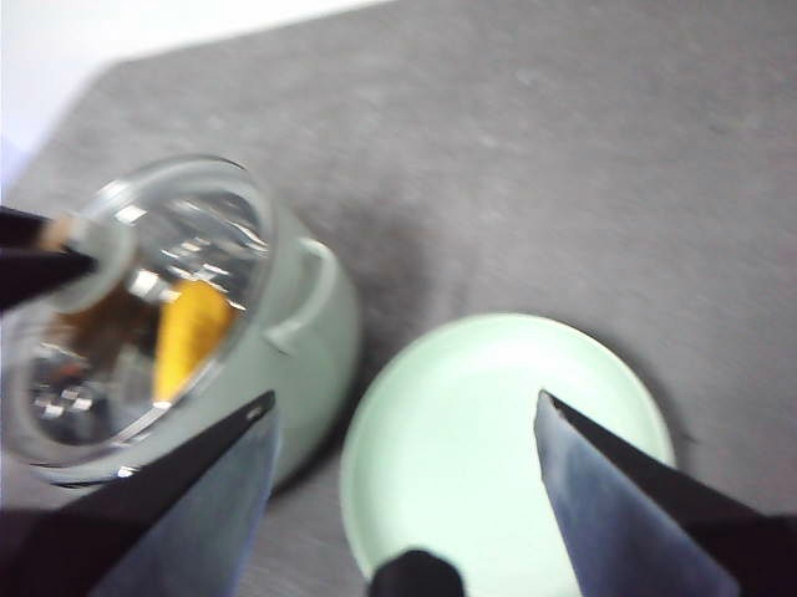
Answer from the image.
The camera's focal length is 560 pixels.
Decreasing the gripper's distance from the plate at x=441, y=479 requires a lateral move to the right.
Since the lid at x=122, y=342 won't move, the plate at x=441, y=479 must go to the left in the image to meet it.
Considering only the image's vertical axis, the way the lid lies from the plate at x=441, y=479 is up.
